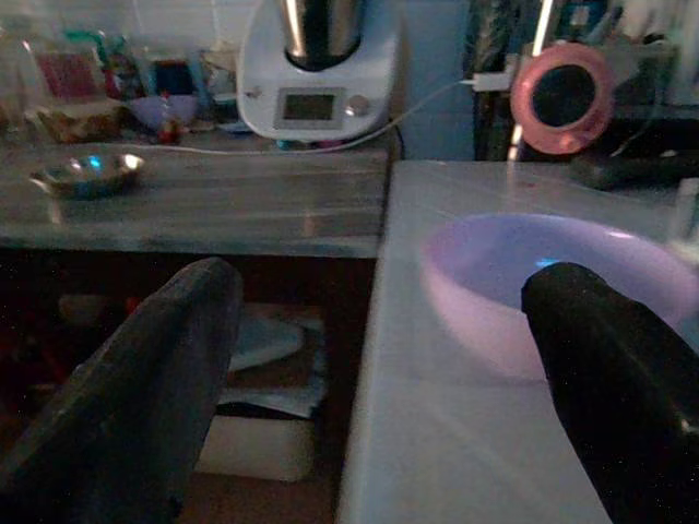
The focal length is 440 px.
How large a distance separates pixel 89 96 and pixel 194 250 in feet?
2.161

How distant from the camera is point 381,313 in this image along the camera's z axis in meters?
0.295

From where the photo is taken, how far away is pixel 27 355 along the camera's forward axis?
2.881 ft

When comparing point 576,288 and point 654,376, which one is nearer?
point 654,376

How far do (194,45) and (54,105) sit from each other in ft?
0.991

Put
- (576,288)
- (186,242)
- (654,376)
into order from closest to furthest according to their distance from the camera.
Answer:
(654,376) < (576,288) < (186,242)

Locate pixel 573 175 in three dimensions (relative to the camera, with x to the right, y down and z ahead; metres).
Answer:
(0.306, -0.109, 0.599)

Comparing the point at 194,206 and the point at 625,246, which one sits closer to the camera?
the point at 625,246

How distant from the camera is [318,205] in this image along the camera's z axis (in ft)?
1.638

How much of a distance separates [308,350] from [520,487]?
30.48 inches

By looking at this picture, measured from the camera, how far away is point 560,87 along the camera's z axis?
0.598 meters

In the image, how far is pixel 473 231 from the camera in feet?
0.934

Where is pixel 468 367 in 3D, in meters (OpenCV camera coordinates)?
(0.063, 0.060, 0.235)

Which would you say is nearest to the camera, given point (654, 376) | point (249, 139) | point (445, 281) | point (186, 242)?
point (654, 376)

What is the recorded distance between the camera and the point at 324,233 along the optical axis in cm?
43.0

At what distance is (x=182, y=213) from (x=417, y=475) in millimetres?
403

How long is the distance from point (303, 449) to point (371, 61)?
746mm

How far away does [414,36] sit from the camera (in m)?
0.860

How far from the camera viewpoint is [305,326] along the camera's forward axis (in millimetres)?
936

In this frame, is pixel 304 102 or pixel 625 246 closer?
pixel 625 246

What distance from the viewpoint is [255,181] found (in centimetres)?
58.9

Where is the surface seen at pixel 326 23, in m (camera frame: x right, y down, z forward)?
(-0.039, -0.385, 0.730)

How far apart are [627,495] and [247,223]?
425 mm
